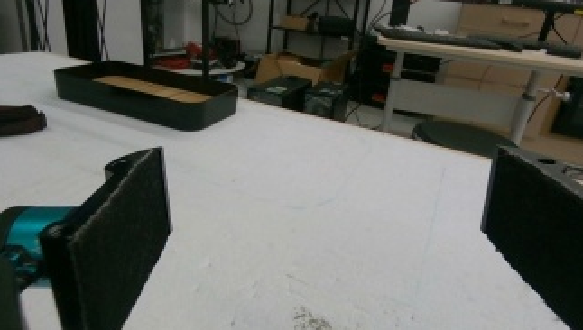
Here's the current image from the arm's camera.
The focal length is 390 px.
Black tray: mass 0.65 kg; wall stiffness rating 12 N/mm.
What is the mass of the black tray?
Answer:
0.65 kg
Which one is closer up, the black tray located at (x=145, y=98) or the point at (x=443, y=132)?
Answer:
The black tray located at (x=145, y=98).
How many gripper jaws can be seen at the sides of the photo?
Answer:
Two
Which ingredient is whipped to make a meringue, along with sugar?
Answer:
Egg whites
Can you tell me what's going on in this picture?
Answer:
A gripper's two dark jaws are open over a white tabletop with a tray on it, in a cluttered workshop-like room.
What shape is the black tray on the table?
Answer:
It is a shallow rectangle with rounded corners.
